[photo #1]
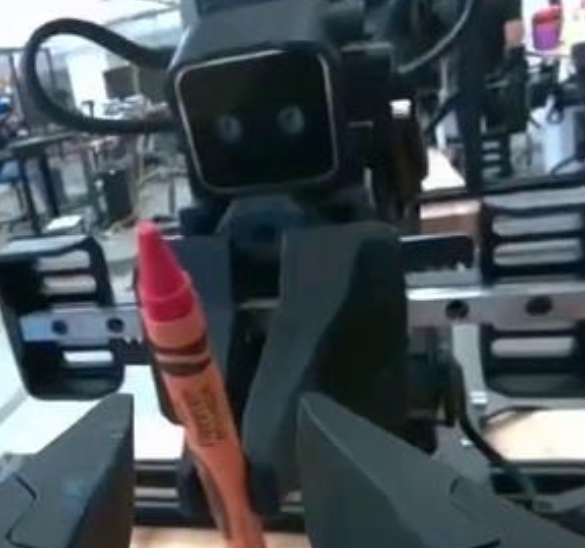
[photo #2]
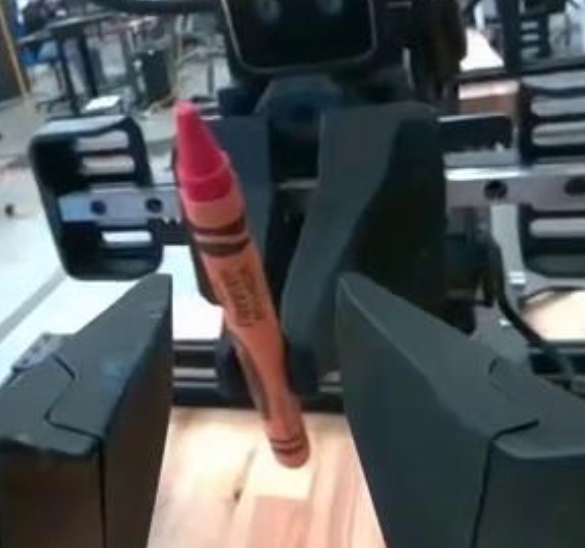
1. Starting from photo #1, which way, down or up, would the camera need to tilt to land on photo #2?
Down
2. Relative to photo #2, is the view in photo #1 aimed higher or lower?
Higher
